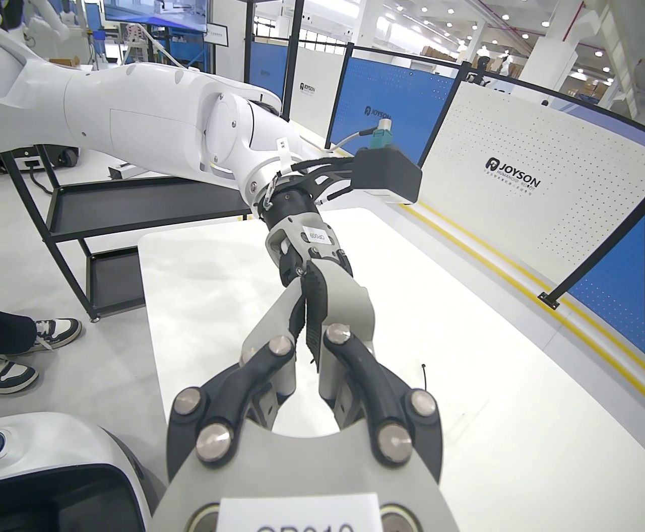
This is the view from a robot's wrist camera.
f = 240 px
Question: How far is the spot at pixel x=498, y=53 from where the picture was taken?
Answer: 3.79 m.

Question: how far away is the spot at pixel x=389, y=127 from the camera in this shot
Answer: 0.18 m.

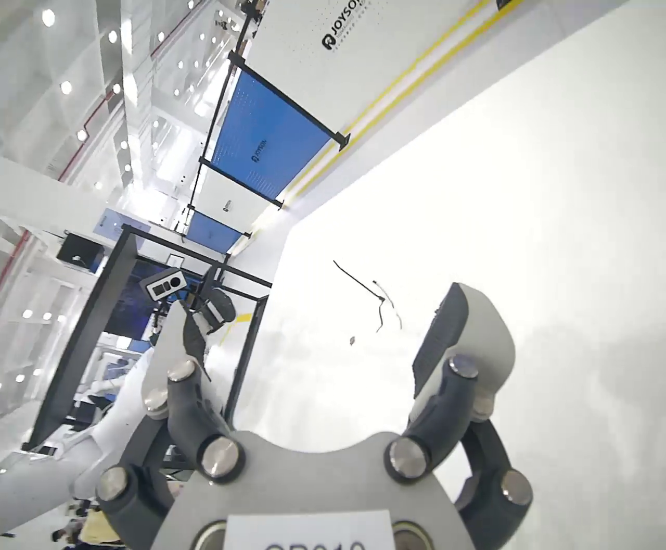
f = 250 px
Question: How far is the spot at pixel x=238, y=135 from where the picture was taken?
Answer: 2.10 m.

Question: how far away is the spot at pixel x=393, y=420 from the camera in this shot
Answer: 0.27 m.

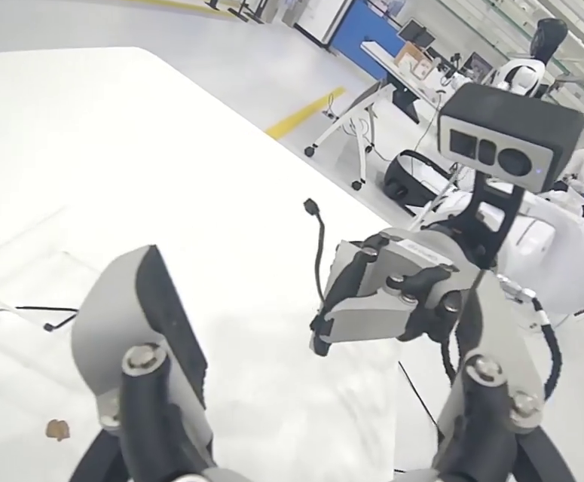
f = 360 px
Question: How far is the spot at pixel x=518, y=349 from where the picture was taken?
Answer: 0.09 m.

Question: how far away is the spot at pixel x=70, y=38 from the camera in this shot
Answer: 2.08 m.

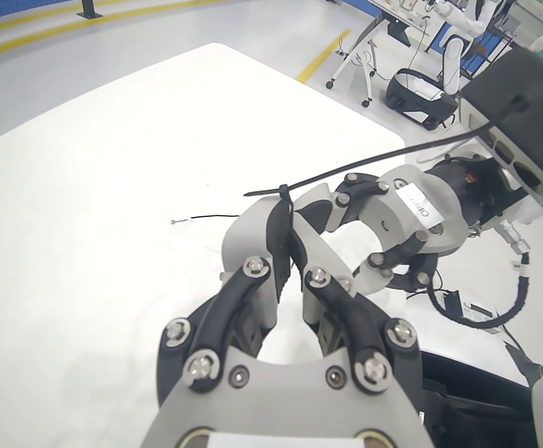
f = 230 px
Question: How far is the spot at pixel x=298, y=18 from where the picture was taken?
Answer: 3.30 m.

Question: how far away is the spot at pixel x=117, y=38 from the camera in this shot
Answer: 1.76 m.

